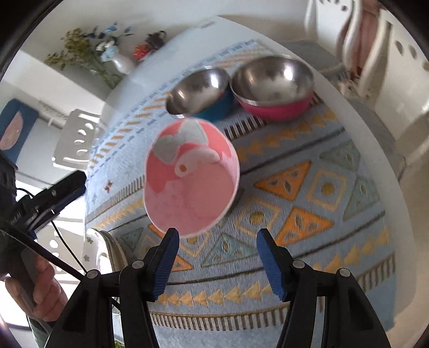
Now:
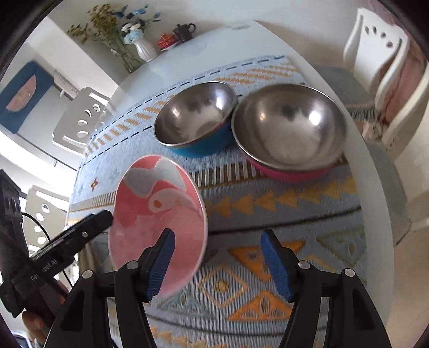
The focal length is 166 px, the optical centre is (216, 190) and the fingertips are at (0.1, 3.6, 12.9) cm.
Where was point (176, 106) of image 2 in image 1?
[181, 89]
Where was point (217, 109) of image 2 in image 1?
[214, 87]
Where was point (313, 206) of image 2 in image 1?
[308, 135]
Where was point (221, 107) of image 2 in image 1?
[217, 85]
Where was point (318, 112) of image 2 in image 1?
[290, 69]
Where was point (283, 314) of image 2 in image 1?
[318, 225]
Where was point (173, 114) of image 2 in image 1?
[180, 96]
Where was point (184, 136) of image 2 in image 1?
[192, 112]
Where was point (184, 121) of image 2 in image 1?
[189, 102]
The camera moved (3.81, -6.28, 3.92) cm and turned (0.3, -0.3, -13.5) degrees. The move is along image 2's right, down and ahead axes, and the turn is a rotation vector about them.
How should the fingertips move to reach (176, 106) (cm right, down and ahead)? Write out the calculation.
In image 1: (181, 89)
Lens distortion: large, but it has little effect on this depth
With the camera's turn undone = (181, 89) rotated by (-0.3, 0.3, 13.5) degrees = (206, 85)
Disparity in x = 206 - 176 = 30 px
Pixels from centre = 206 - 216 = -10 px
Depth = (focal length * move right - pixels from centre * move ahead) / disparity = (166 * 3.81 - (-10) * 3.92) / 30 = (632.46 - (-39.2)) / 30 = 671.66 / 30 = 22.4 cm
Right of the camera: about -6.1 cm
Down from the camera: about -12.8 cm
Offset = (right, down, depth) - fingertips = (-6.1, -12.8, 22.4) - (0.1, 3.6, 12.9) = (-6.2, -16.4, 9.5) cm
Between the fingers? no
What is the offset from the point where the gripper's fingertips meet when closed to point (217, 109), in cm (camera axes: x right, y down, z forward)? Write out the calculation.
In image 1: (214, 87)
Lens distortion: too large to triangulate
Depth: about 20.8 cm
Right of the camera: about 0.0 cm
Down from the camera: about -11.2 cm
Offset = (right, down, depth) - fingertips = (0.0, -11.2, 20.8) - (0.1, 3.6, 12.9) = (-0.1, -14.8, 7.9) cm
Between the fingers? no
